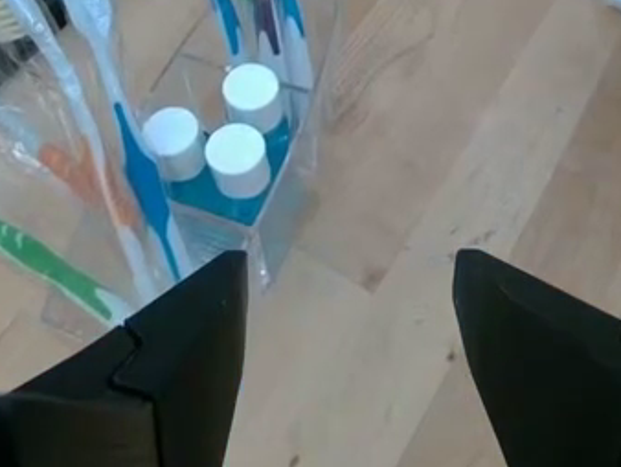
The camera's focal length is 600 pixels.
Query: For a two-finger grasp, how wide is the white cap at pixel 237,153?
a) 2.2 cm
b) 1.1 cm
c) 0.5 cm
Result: a
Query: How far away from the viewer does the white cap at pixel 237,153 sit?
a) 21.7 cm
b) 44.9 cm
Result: a
